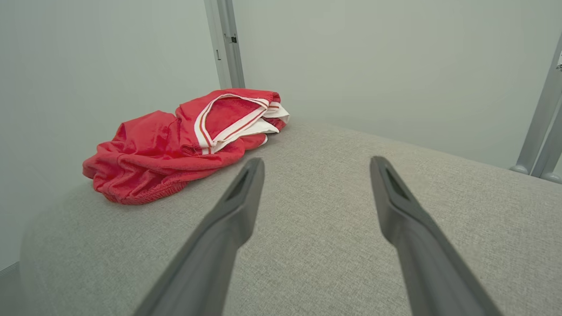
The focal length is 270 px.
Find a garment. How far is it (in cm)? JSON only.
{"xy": [167, 149], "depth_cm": 39.0}
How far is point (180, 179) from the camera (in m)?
0.353
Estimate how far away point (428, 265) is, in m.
0.066
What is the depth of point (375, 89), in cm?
76.6
